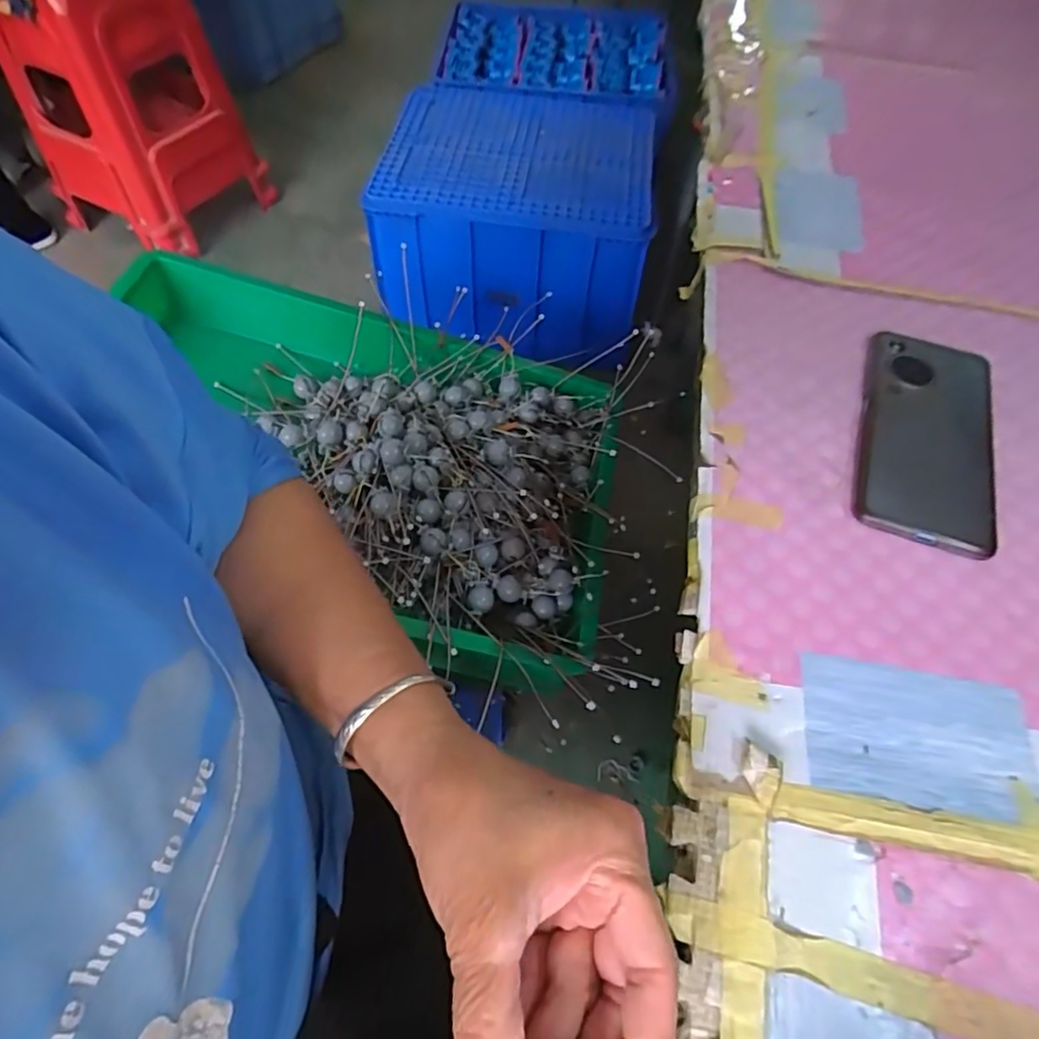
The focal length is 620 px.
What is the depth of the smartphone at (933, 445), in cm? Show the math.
Edges: (933, 343), (922, 543)
Real span across the line of sight ≈ 12.7 cm
Span in the image = √((933 - 922)² + (543 - 343)²) = 200 px
Depth = focal length · real span / span in the image = 620 · 12.7 / 200 = 39.4 cm
